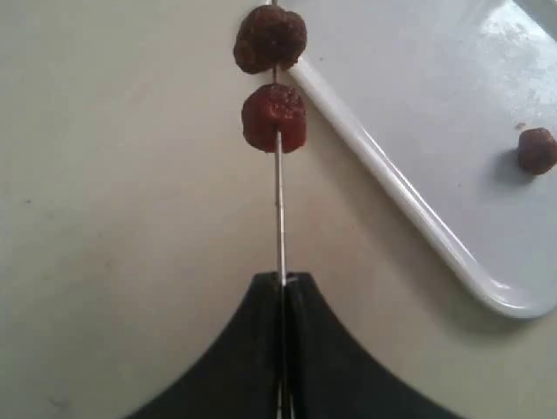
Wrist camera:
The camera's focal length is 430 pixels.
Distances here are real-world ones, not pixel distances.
The vector from the point at (x=270, y=330) to the point at (x=388, y=359) has a length of 166 millimetres.
Of the point at (x=554, y=55) and the point at (x=72, y=234), the one sitting further away is the point at (x=554, y=55).
The camera is separated from the point at (x=309, y=349) by 80 millimetres.
